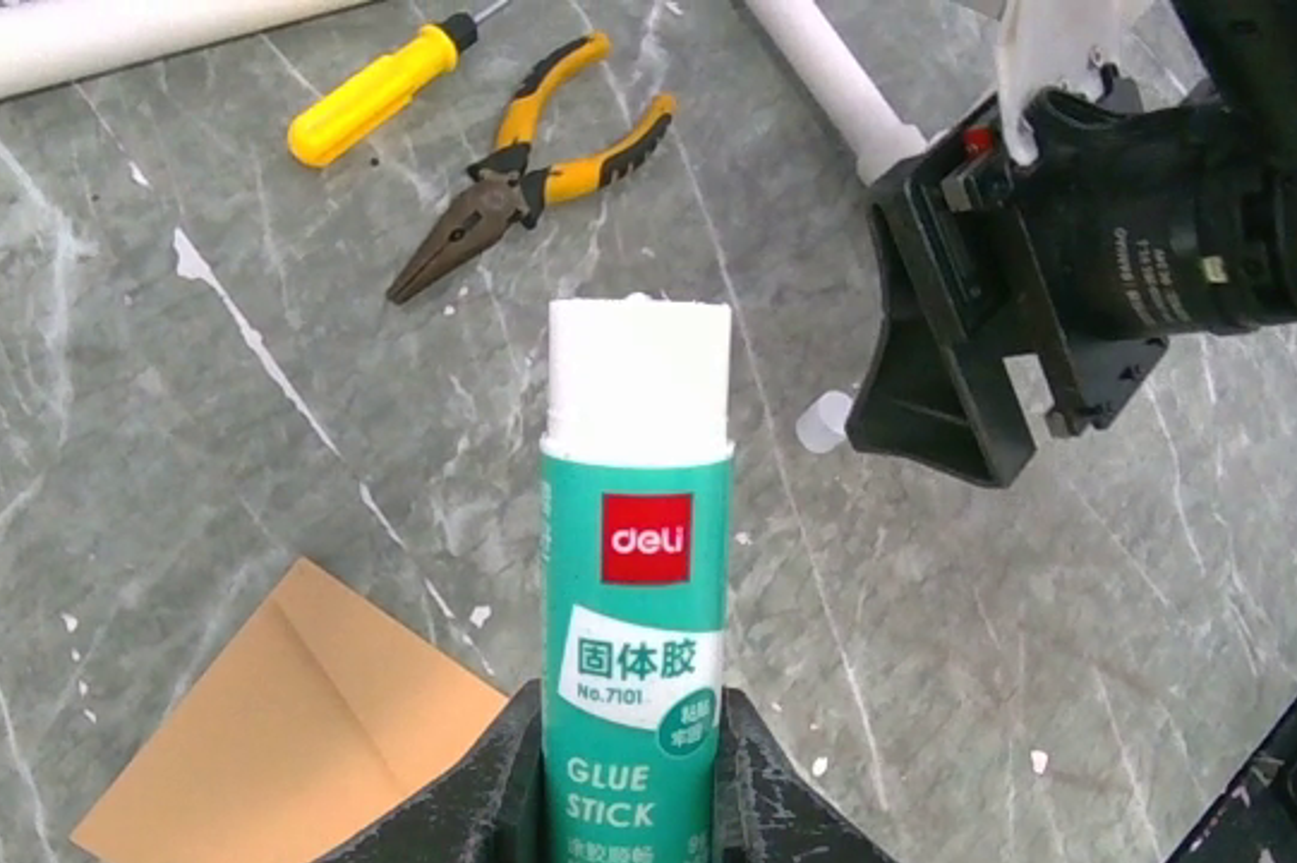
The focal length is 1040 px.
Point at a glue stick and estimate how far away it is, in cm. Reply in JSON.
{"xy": [636, 449], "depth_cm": 9.6}
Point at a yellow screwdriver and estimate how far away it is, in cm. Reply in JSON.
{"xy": [382, 85], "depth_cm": 40.0}
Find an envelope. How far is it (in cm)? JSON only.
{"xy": [334, 713], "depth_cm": 34.0}
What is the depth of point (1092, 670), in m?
0.470
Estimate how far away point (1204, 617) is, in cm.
50.6
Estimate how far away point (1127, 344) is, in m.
0.309
